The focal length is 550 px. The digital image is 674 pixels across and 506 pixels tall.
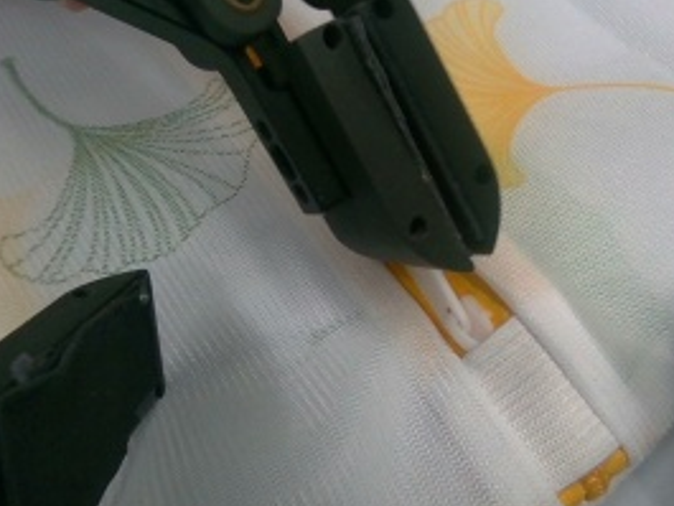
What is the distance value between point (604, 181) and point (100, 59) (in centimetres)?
11.1

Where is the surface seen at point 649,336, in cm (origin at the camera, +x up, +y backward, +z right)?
(-1.5, -9.1, 5.4)

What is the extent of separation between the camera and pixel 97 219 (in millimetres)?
109

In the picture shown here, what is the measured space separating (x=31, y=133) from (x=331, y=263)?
0.231 ft

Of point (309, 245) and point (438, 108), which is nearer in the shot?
point (438, 108)

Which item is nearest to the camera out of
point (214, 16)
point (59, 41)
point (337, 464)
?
point (214, 16)

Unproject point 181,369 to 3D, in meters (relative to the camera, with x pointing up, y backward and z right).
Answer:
(-0.019, -0.092, -0.025)

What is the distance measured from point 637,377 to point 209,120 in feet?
0.311

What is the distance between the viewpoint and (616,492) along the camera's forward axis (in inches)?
3.23

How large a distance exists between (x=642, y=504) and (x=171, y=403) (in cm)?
7.5

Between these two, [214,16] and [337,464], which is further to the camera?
[337,464]

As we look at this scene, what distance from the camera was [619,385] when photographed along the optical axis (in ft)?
0.286

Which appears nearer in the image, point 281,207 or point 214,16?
point 214,16

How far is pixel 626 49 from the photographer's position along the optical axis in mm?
119

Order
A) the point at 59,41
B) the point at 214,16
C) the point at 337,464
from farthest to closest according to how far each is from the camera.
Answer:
the point at 59,41, the point at 337,464, the point at 214,16

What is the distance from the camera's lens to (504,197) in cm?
10.5

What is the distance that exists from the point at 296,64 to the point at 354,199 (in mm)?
19

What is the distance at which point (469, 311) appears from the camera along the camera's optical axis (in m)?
0.095

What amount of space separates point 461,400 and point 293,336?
1.19 inches

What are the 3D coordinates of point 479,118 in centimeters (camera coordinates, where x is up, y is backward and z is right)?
(2.8, -11.3, 3.0)

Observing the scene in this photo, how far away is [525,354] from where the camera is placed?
0.297 feet

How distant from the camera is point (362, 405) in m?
0.090

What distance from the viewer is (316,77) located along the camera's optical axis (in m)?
0.067
